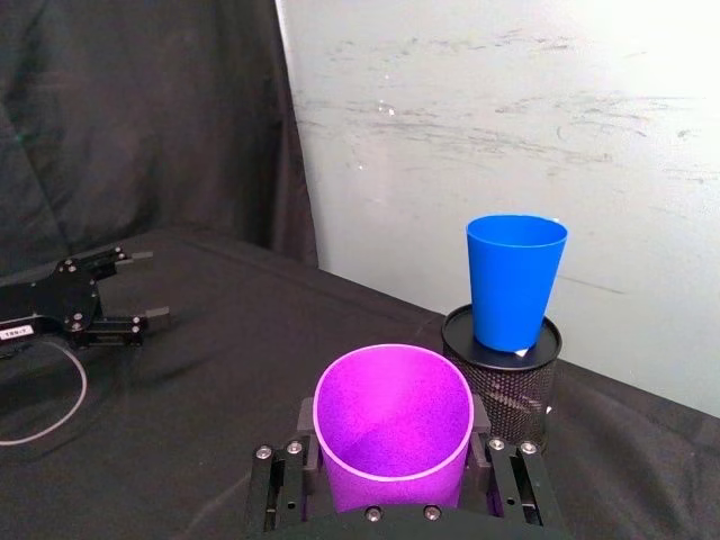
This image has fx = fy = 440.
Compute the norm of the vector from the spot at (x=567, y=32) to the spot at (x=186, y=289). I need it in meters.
0.609 m
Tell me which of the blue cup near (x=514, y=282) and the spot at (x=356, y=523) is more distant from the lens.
the blue cup near (x=514, y=282)
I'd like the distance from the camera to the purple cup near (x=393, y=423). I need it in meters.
0.173 m
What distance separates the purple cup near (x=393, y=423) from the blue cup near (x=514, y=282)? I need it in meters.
0.140 m
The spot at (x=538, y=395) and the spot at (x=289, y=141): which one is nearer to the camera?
the spot at (x=538, y=395)
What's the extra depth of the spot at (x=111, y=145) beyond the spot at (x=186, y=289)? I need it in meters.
0.146 m
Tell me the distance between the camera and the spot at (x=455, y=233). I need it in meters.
0.801 m
